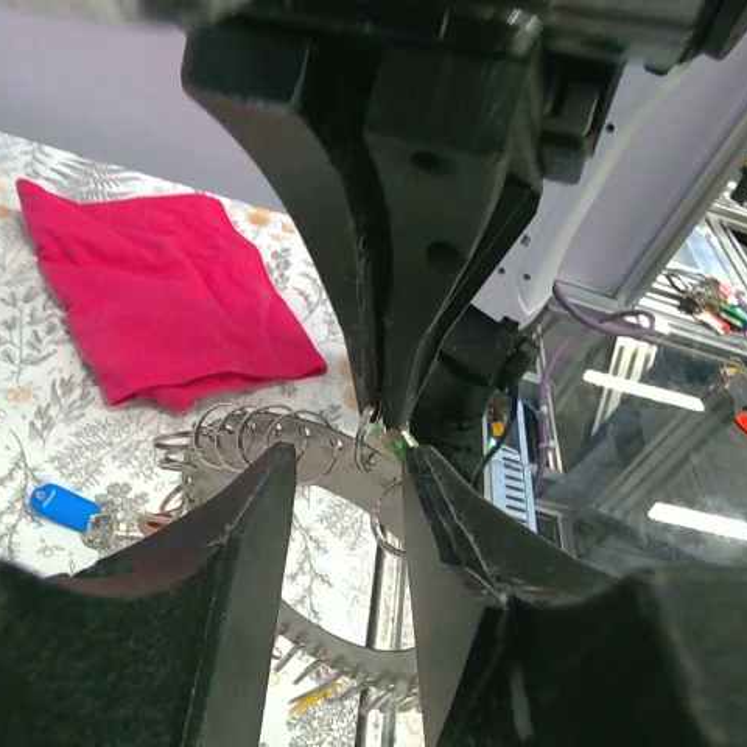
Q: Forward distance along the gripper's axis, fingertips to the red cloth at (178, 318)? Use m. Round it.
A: The gripper's remaining advance to be level with the red cloth is 0.31 m.
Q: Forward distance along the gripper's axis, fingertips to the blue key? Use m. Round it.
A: The gripper's remaining advance to be level with the blue key is 0.12 m.
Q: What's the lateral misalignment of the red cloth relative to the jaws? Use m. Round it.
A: Centering the tool tip on the red cloth calls for a sideways translation of 0.16 m left.
